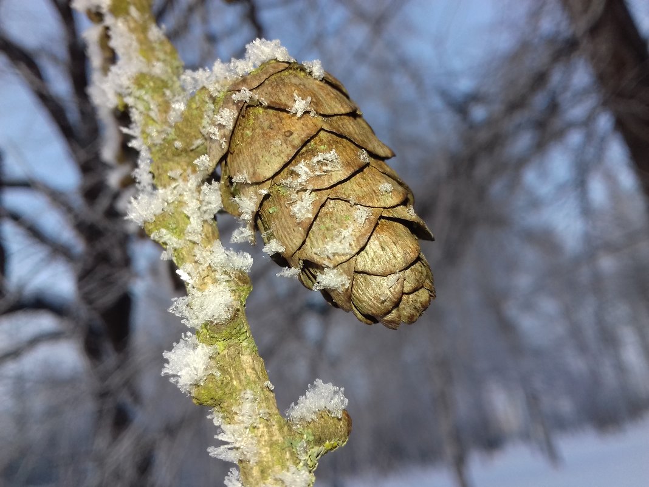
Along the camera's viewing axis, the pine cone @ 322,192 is 0.060 m out.
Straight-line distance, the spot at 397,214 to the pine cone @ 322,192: 0.008 m.
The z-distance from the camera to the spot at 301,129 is 0.062 m.
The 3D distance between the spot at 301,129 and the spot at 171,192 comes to 0.018 m.
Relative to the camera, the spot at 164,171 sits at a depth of 0.069 m.
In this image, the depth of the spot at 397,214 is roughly 0.061 m.
